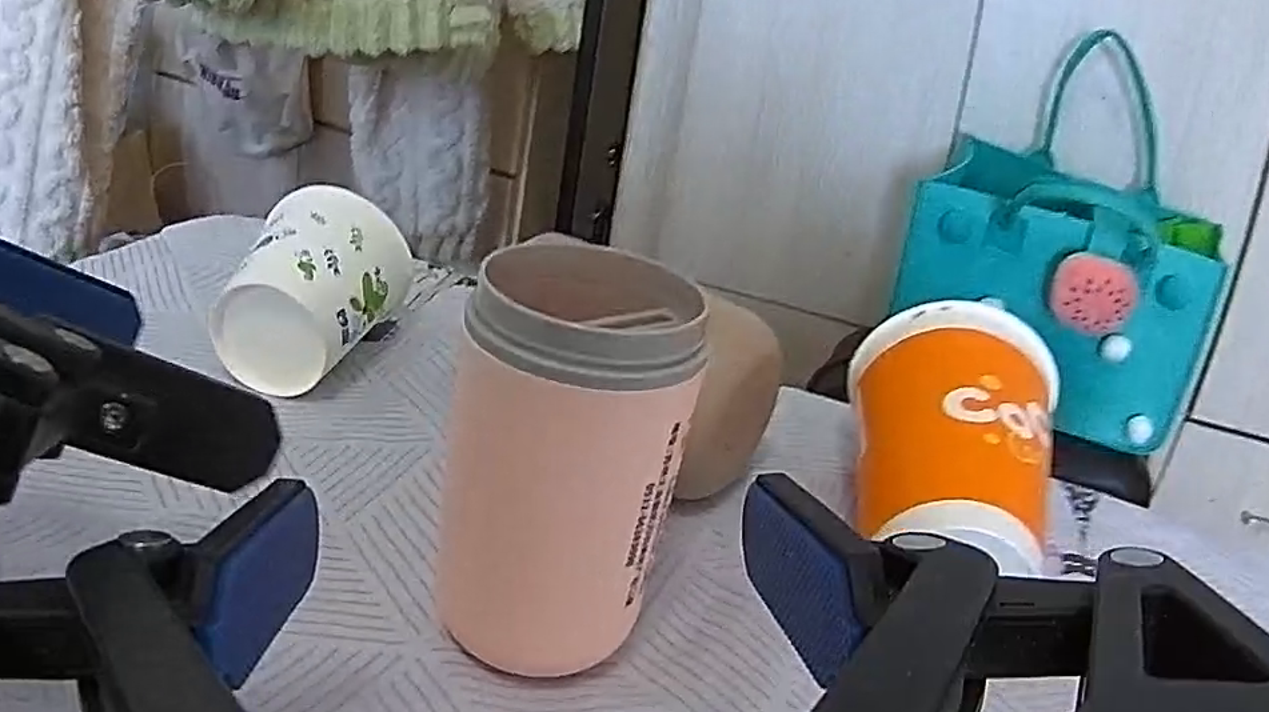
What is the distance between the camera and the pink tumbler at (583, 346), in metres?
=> 0.22 m or so.
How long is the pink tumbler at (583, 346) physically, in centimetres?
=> Approximately 12 cm.
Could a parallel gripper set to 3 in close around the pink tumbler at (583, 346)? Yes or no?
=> Yes.
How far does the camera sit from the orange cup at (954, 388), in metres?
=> Roughly 0.33 m.
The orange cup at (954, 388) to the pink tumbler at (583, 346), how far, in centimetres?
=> Looks like 18 cm.
